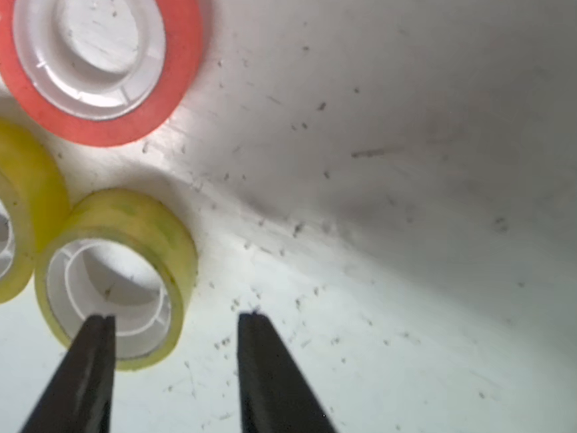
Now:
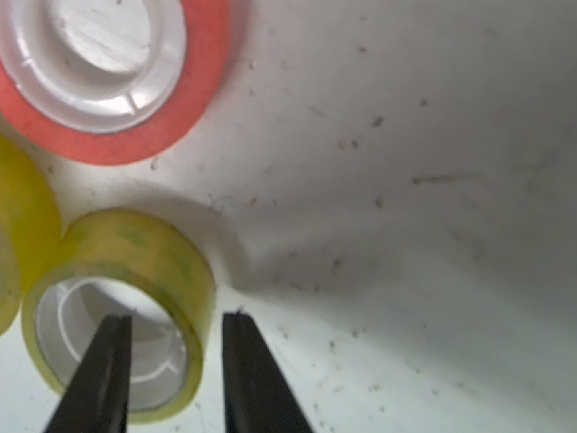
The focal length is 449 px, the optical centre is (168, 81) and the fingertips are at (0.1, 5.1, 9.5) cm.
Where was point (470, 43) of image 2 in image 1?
[388, 41]
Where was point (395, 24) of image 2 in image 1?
[329, 28]
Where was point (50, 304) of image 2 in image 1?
[58, 268]
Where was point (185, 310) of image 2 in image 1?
[169, 266]
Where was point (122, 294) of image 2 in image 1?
[117, 259]
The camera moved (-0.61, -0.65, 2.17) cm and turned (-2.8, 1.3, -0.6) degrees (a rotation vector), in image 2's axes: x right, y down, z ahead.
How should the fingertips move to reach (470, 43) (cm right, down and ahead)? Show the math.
Same point in image 1: (388, 41)
Lens distortion: small
With the camera's turn undone = (388, 41) rotated by (2.8, -1.3, 0.6) degrees = (377, 22)
Parallax in x = 377 − 470 = -93 px
Pixels from centre = 377 − 168 = 209 px
Depth = (focal length × move right − pixels from centre × move ahead) / parallax = (449 × (-0.61) − 209 × 2.17) / (-93) = (-273.89 − 453.53) / (-93) = -727.42 / (-93) = 7.8 cm
Right of the camera = (x − centre x) × depth / focal length = (470 − 168) × 7.8 / 449 = 5.2 cm
Down from the camera = (y − centre y) × depth / focal length = (43 − 81) × 7.8 / 449 = -0.7 cm
Offset = (right, down, depth) − fingertips = (5.2, -0.7, 7.8) − (0.1, 5.1, 9.5) = (5.1, -5.8, -1.7) cm
Between the fingers? no
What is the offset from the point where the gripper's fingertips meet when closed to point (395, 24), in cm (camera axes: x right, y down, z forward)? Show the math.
Same point in image 1: (329, 28)
Lens distortion: small
With the camera's turn undone = (329, 28) rotated by (2.8, -1.3, 0.6) degrees = (319, 8)
Parallax in x = 319 − 395 = -76 px
Pixels from centre = 319 − 168 = 151 px
Depth = (focal length × move right − pixels from centre × move ahead) / parallax = (449 × (-0.61) − 151 × 2.17) / (-76) = (-273.89 − 327.67) / (-76) = -601.56 / (-76) = 7.9 cm
Right of the camera = (x − centre x) × depth / focal length = (395 − 168) × 7.9 / 449 = 4.0 cm
Down from the camera = (y − centre y) × depth / focal length = (24 − 81) × 7.9 / 449 = -1.0 cm
Offset = (right, down, depth) − fingertips = (4.0, -1.0, 7.9) − (0.1, 5.1, 9.5) = (3.9, -6.1, -1.6) cm
Between the fingers? no
